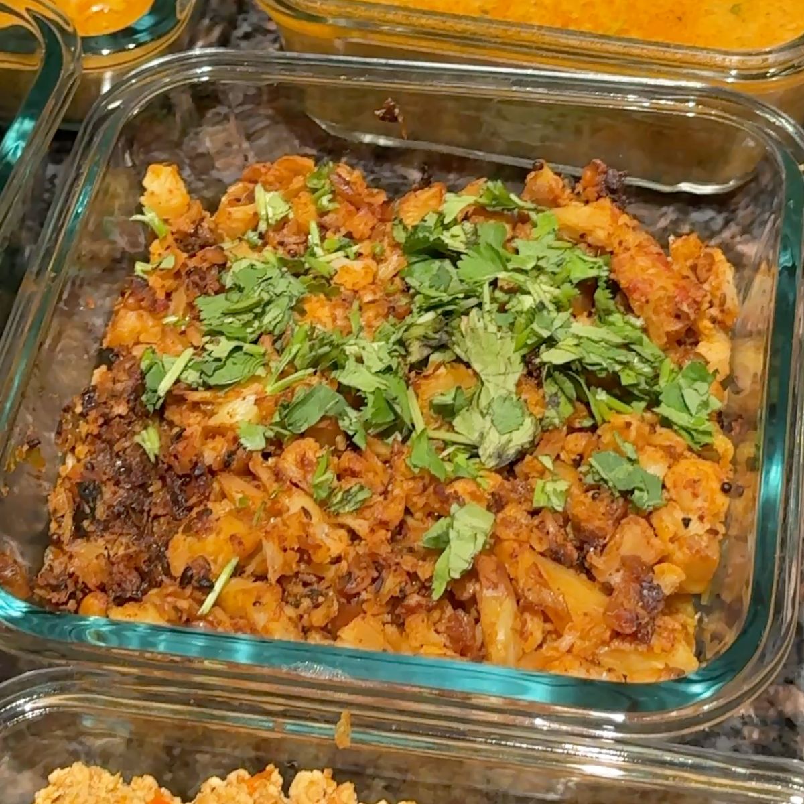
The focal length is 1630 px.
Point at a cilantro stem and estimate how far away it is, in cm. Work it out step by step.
Pixel: (218, 587)
Edge pixels: (200, 616), (236, 556)
Apparent span = √((236 - 200)² + (616 - 556)²) = 70 px
Actual span ≈ 1.4 cm
Distance = focal length · actual span / apparent span = 1630 · 1.4 / 70 = 32.6 cm
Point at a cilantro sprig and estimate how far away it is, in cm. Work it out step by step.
Pixel: (457, 543)
Edge pixels: (433, 597), (478, 505)
Apparent span = √((478 - 433)² + (597 - 505)²) = 102 px
Actual span ≈ 2.0 cm
Distance = focal length · actual span / apparent span = 1630 · 2.0 / 102 = 32.0 cm
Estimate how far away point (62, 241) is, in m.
0.356
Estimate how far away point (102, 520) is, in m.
0.342
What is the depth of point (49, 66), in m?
0.375
